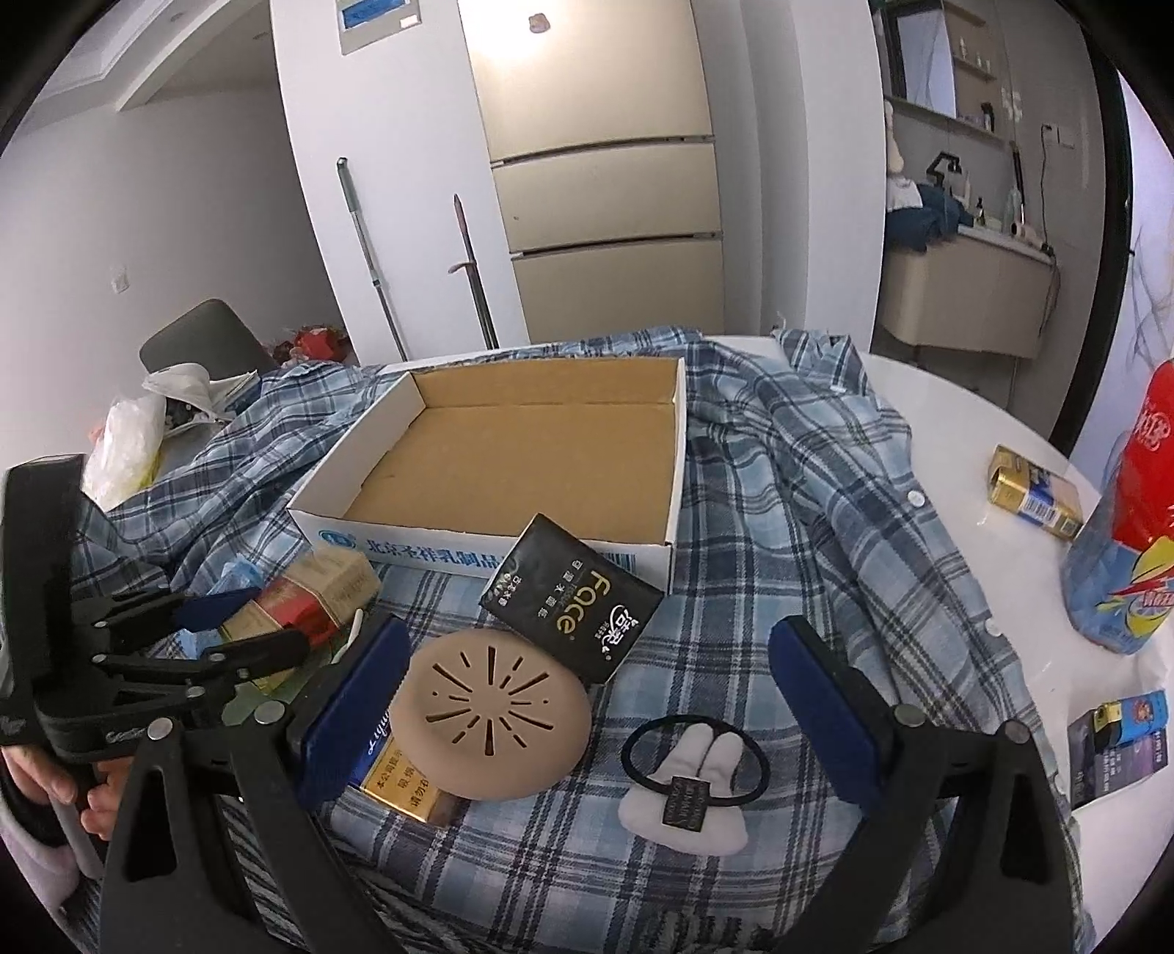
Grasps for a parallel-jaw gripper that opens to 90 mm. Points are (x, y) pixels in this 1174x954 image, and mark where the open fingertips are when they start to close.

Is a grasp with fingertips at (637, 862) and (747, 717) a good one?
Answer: Yes

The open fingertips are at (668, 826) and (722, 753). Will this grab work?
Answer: No

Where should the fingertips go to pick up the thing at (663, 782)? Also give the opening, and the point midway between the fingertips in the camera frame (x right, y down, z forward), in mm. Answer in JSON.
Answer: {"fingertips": [[597, 742], [783, 809]], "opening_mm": 80, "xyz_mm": [40, 111, 144]}

